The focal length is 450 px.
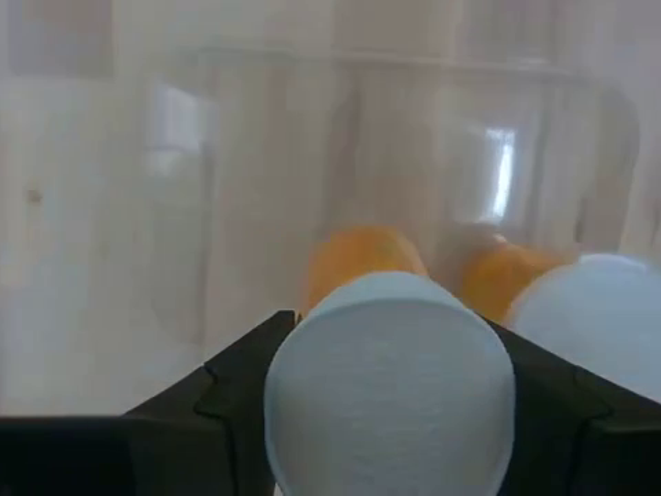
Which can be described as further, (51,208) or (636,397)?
(51,208)

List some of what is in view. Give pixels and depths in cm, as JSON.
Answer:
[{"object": "white cap", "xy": [389, 379], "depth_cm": 7.1}]

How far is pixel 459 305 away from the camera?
7.2 centimetres

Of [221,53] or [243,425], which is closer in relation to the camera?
[243,425]

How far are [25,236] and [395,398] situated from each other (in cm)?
18.2

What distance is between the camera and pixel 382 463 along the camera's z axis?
71 millimetres

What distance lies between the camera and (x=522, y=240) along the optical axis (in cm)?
16.0

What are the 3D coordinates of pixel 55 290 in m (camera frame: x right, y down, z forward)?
(-0.116, 0.018, 0.188)

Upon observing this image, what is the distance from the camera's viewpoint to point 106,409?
192 mm

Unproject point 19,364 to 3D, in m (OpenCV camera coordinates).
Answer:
(-0.137, 0.051, 0.195)

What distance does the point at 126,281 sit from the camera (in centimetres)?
18.3

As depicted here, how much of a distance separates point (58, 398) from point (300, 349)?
17.6 cm

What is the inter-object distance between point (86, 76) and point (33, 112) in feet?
0.089

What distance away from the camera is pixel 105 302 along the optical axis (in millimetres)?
185

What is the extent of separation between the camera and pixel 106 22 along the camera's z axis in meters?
0.170

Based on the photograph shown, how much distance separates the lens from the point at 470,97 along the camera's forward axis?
156 millimetres

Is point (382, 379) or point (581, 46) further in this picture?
point (581, 46)
